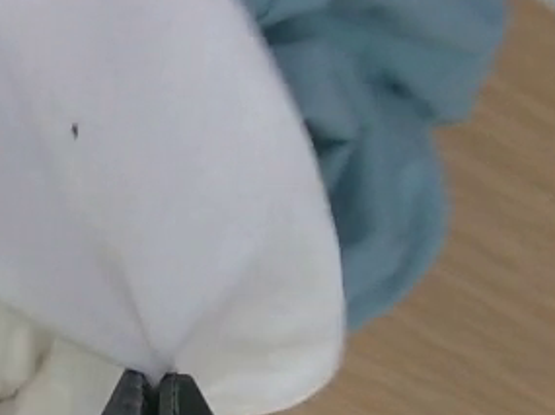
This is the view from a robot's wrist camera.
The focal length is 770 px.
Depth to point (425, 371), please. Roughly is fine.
Looks like 44 centimeters.
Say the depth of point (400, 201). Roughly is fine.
Around 26 centimeters.
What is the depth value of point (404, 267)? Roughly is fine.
The depth is 27 centimeters.
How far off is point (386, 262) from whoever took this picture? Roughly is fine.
The depth is 25 centimeters.
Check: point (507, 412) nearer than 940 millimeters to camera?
Yes.
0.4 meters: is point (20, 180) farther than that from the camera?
No.
